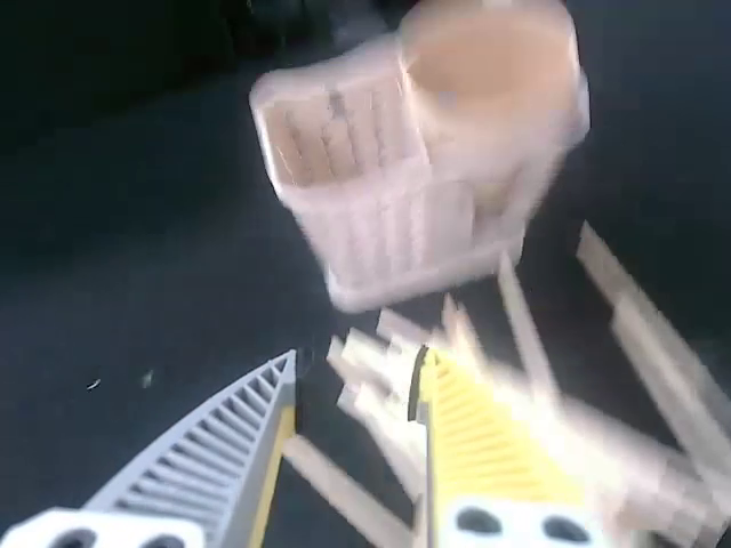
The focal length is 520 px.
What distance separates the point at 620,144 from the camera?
0.362 metres

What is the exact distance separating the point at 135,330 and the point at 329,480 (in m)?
0.180

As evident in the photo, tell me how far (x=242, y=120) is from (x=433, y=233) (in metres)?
0.206

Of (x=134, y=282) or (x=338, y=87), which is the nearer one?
(x=338, y=87)

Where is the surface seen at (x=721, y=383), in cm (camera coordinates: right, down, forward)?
(21.3, 6.7, 29.9)

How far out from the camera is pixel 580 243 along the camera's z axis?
34.2cm

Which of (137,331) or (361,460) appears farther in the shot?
(137,331)

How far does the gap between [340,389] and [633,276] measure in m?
0.199

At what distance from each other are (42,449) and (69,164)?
23.8 cm

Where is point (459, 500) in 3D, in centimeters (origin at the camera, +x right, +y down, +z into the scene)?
(1.6, 3.5, 7.8)

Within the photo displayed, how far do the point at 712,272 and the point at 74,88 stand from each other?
21.56 inches

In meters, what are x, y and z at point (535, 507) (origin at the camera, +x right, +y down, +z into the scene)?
(0.027, 0.035, 0.077)

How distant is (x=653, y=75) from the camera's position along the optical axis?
377 millimetres

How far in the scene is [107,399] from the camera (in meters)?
0.374

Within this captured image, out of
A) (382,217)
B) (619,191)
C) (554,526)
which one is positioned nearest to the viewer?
(554,526)

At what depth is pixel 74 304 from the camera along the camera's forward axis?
1.335 feet

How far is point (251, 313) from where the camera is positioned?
1.214 feet

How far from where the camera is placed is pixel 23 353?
404 mm

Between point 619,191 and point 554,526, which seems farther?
point 619,191

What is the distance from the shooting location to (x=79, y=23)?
0.474 meters

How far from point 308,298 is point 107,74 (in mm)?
320

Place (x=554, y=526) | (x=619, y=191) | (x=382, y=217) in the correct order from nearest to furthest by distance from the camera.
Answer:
(x=554, y=526) < (x=382, y=217) < (x=619, y=191)

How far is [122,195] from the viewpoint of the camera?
43.1 cm
